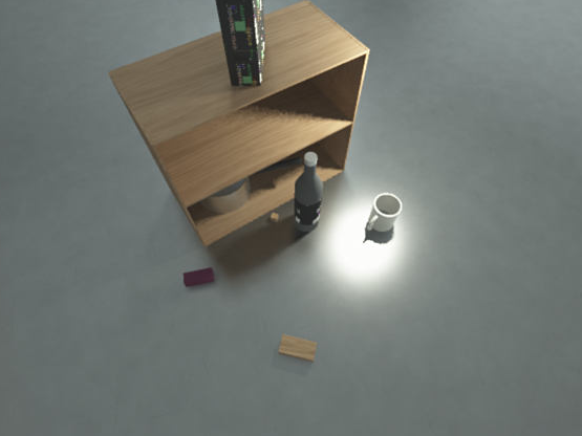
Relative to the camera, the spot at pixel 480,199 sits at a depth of 110.4 centimetres.
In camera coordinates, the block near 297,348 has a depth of 85.0 centimetres.
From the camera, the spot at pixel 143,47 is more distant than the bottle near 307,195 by 62.9 centimetres.
